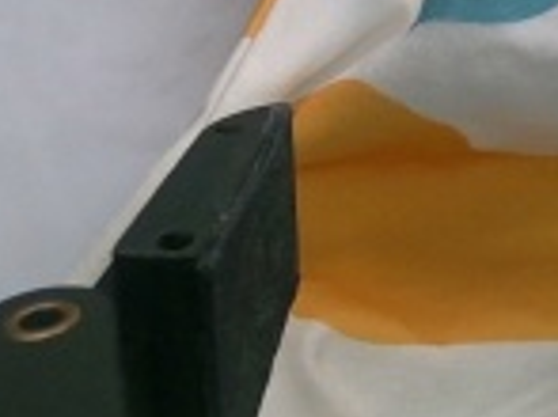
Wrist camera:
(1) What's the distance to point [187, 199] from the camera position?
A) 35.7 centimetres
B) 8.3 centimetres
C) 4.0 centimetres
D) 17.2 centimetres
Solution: B) 8.3 centimetres
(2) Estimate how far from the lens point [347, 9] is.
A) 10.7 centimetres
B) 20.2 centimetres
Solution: B) 20.2 centimetres
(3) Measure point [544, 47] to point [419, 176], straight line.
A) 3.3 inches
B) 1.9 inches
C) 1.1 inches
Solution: B) 1.9 inches
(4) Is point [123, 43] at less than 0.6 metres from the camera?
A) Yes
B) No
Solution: A) Yes
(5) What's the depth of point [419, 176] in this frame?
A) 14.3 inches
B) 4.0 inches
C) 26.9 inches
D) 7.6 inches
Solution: D) 7.6 inches
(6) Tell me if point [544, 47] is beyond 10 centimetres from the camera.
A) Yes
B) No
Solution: A) Yes
